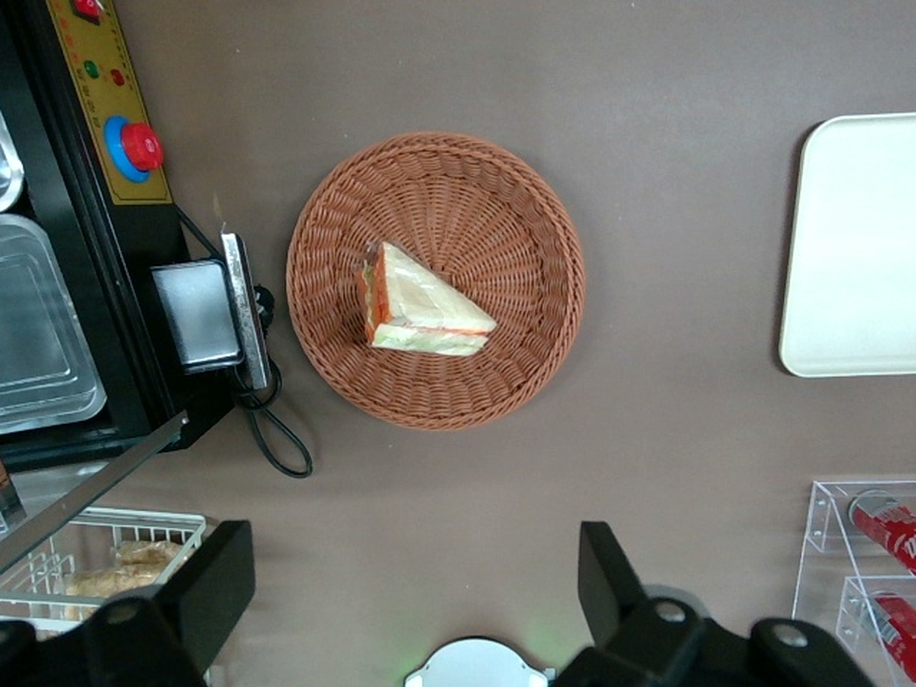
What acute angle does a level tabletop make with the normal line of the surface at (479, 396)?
Roughly 44°
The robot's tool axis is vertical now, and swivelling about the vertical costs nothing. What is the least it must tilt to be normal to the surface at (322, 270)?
Roughly 57°
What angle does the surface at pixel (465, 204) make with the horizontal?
Roughly 5°
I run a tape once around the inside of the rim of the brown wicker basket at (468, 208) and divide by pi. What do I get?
Roughly 275 mm
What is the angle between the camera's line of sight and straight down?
Roughly 15°
